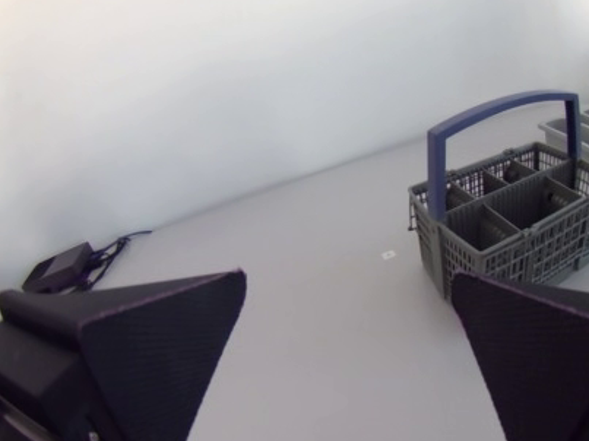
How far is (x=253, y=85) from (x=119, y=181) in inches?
16.21

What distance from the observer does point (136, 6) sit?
1.869 ft

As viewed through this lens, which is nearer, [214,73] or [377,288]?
[377,288]

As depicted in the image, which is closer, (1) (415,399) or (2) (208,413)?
(1) (415,399)

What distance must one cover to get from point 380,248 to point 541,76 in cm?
82.2

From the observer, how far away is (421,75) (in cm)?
71.6

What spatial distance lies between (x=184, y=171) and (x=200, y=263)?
0.881ft

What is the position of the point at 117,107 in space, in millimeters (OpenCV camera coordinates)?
(-427, -252, 672)

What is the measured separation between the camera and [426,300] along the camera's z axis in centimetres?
36.9

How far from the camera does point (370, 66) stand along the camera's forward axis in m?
0.70

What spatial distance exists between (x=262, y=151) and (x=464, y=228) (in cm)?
54.6

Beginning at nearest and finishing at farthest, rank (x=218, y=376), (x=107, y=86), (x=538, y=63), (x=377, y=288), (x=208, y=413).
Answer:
(x=208, y=413) → (x=218, y=376) → (x=377, y=288) → (x=107, y=86) → (x=538, y=63)

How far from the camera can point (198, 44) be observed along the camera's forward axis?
2.078ft

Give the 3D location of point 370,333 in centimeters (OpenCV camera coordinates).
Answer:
(8.3, 13.1, 35.8)

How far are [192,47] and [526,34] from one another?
908mm

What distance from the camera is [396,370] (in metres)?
0.30

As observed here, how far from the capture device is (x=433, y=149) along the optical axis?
0.849 ft

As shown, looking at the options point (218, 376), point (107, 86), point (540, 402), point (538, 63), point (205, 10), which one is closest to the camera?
point (540, 402)

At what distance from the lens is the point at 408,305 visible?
372mm

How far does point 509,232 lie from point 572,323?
27.7cm

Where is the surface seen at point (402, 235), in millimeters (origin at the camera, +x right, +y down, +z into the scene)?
(164, 25, 487)

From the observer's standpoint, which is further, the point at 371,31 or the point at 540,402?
the point at 371,31

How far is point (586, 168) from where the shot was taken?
0.917 ft
